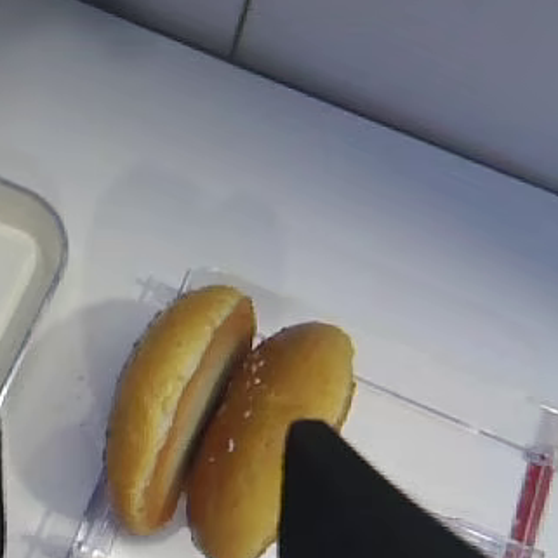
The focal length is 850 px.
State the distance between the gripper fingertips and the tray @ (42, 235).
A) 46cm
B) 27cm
B
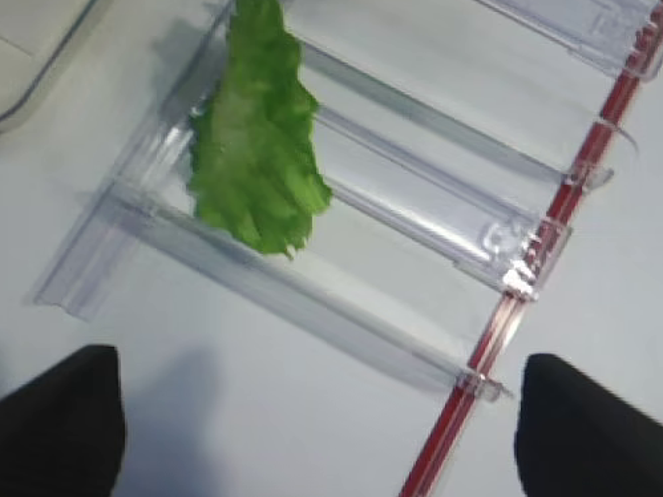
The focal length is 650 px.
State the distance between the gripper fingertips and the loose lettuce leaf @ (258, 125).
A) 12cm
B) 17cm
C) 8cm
A
